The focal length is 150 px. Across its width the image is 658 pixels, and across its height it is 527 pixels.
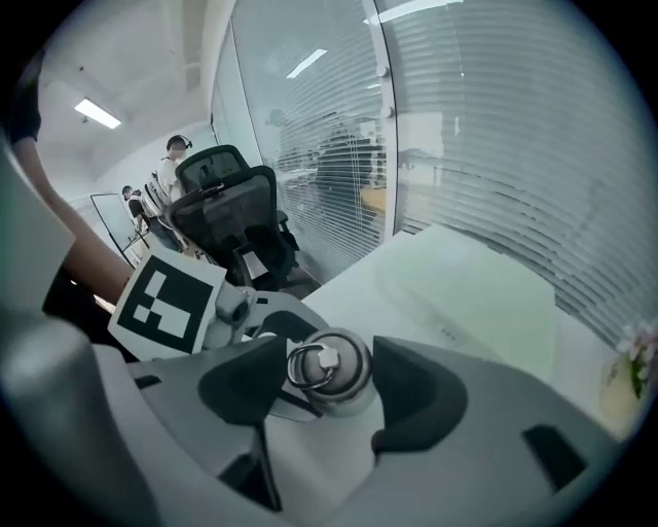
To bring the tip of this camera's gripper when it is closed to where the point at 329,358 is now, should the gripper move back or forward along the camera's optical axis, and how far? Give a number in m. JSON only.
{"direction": "back", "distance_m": 0.020}

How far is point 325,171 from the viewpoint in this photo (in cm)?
59.8

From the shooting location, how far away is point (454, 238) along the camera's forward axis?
11.28 inches

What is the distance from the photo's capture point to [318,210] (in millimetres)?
800

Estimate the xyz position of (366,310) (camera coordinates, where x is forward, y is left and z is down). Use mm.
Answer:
(260, -65, 86)

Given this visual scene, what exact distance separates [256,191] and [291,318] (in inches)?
25.16

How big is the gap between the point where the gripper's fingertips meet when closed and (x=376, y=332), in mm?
154

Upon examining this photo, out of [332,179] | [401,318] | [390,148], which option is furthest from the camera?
[332,179]

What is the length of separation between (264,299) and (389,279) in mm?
190

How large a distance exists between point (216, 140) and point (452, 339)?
4.339m

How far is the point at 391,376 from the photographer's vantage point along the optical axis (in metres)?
0.069

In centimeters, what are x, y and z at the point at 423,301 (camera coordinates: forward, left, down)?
(19.6, -13.3, 5.6)

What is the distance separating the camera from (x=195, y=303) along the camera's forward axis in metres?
0.087

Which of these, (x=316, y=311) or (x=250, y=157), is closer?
(x=316, y=311)

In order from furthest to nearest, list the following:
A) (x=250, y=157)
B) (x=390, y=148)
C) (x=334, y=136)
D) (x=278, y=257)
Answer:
1. (x=250, y=157)
2. (x=278, y=257)
3. (x=334, y=136)
4. (x=390, y=148)

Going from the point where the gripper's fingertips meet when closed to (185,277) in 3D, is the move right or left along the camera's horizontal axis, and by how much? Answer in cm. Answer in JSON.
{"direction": "left", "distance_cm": 9.6}

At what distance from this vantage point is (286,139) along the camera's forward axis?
26.13 inches

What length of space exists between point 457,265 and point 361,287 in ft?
0.604

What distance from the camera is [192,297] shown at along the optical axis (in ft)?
0.283

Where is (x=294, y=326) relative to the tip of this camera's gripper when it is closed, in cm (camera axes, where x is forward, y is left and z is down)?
(6.5, 3.4, 2.4)

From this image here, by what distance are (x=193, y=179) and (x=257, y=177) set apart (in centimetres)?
25.9

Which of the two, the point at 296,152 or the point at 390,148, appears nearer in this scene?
the point at 390,148

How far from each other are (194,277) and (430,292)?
26.9 centimetres

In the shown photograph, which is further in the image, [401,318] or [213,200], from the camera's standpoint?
[213,200]

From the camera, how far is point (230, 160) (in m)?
0.503

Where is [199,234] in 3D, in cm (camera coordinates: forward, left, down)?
(57.0, 57.9, -12.1)

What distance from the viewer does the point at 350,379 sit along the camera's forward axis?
0.289ft
